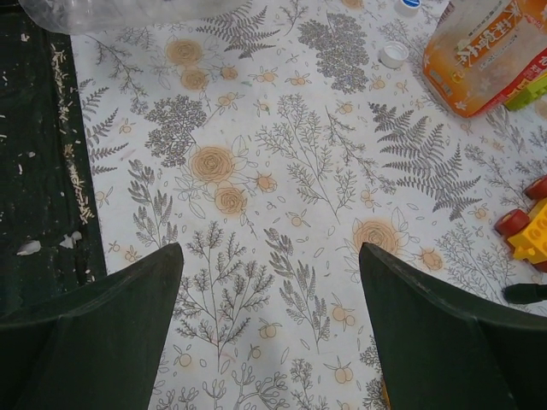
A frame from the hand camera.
**Question:** Pick the nearer of the spot at pixel x=214, y=383 and the spot at pixel x=352, y=230.
**Answer:** the spot at pixel x=214, y=383

**Question:** camera to the spot at pixel x=68, y=190 distance pls
I need it in inches.
**Answer:** 12 in

**Question:** what depth is the spot at pixel x=289, y=247 at
I need it in inches.
**Answer:** 12 in

**Question:** Estimate the real-world distance between the spot at pixel x=214, y=383 and the spot at pixel x=491, y=102. I need it in inches.
**Answer:** 15 in

**Question:** Can you measure the spot at pixel x=68, y=190 to the spot at pixel x=289, y=247 (inches)?
**Answer:** 8 in

